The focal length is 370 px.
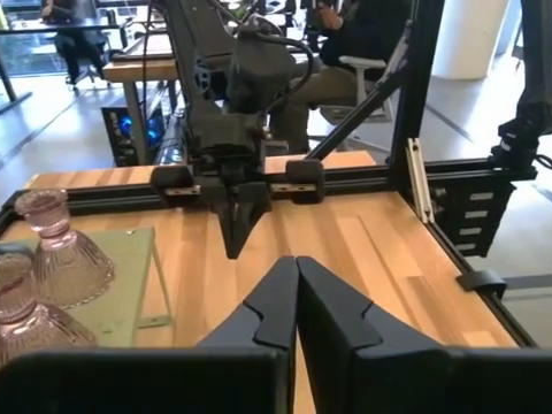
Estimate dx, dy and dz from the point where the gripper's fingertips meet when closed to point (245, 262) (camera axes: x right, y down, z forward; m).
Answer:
(-0.057, 0.071, 0.495)

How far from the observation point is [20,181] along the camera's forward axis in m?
2.870

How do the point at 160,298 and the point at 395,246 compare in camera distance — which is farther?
the point at 395,246

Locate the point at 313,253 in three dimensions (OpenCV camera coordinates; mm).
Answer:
(61, 78, 623)

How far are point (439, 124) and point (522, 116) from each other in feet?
9.907

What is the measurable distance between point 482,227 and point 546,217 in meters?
2.005

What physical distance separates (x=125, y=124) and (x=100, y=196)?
2.164 meters

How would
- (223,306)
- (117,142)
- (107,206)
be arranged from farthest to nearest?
(117,142) → (107,206) → (223,306)

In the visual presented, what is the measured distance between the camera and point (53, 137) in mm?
3688

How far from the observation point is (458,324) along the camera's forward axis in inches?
19.14

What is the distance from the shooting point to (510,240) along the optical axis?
7.321 ft

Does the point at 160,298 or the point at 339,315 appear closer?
the point at 339,315

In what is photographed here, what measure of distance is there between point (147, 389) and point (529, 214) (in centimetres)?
295.4

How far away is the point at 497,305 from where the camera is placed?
0.512 m

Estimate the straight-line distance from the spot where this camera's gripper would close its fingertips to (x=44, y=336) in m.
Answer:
0.231

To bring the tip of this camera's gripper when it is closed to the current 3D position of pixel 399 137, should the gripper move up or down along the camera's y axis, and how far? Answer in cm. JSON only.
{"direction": "up", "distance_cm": 15.6}

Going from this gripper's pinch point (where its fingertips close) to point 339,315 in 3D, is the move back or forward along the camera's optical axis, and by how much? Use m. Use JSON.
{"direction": "back", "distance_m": 0.040}

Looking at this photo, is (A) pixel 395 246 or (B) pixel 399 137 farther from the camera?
(B) pixel 399 137

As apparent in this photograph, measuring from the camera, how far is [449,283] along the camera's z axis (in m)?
0.554

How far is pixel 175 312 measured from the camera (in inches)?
20.33

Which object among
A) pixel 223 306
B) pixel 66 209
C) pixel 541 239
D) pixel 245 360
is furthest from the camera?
pixel 541 239

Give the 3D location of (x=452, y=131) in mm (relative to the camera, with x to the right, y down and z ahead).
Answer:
(1582, -675, 3392)

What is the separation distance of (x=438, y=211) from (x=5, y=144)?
400.7 cm

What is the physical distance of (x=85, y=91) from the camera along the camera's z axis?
5035 mm

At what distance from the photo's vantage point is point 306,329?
0.089 meters

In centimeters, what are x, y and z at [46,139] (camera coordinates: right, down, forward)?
(-229.2, -67.1, 362.6)

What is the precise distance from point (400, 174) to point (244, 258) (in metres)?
0.378
